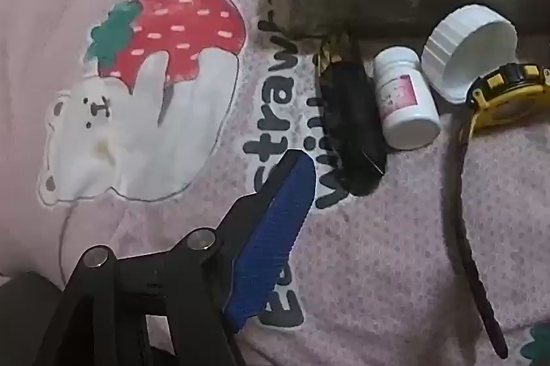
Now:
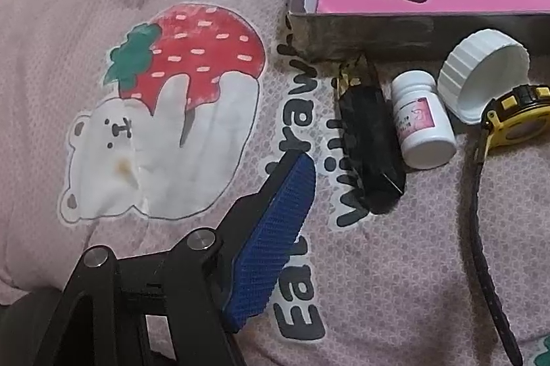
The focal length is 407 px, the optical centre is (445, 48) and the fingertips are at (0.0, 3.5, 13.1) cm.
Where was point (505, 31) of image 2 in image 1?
[492, 7]
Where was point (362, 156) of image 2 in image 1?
[343, 136]
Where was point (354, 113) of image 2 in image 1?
[335, 91]
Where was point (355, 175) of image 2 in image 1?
[335, 155]
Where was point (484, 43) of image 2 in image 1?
[470, 18]
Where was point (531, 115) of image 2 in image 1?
[519, 94]
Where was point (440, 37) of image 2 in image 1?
[425, 12]
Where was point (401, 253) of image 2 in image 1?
[383, 237]
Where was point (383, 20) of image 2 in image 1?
out of view
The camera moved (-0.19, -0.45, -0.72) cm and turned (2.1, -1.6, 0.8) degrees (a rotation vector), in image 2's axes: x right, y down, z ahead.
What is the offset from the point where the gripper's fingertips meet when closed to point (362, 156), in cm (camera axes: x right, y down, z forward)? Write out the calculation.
Same point in image 1: (343, 136)
Lens distortion: small
Corrected for the turn = (343, 136) rotated by (-2.1, 1.6, -0.8) degrees = (356, 152)
Shift in x = 356 - 362 = -6 px, too small to triangulate
Depth ≈ 18.3 cm
Right of the camera ≈ -3.9 cm
Down from the camera ≈ 5.1 cm
From the fingertips = (right, down, depth) - fingertips = (-3.9, 5.1, 18.3) - (0.0, 3.5, 13.1) = (-3.9, 1.6, 5.2) cm
Would the fingertips close on that exact spot? no
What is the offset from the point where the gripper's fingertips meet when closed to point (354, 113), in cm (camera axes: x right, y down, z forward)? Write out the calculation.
Same point in image 1: (335, 91)
Lens distortion: small
Corrected for the turn = (335, 91) rotated by (-2.1, 1.6, -0.8) degrees = (347, 107)
Shift in x = 347 - 354 = -7 px, too small to triangulate
Depth ≈ 19.7 cm
Right of the camera = (x - centre x) * depth / focal length = (354 - 445) * 19.7 / 407 = -4.4 cm
Down from the camera = (y - centre y) * depth / focal length = (113 - 48) * 19.7 / 407 = 3.1 cm
From the fingertips = (right, down, depth) - fingertips = (-4.4, 3.1, 19.7) - (0.0, 3.5, 13.1) = (-4.4, -0.4, 6.6) cm
Would the fingertips close on that exact spot? no
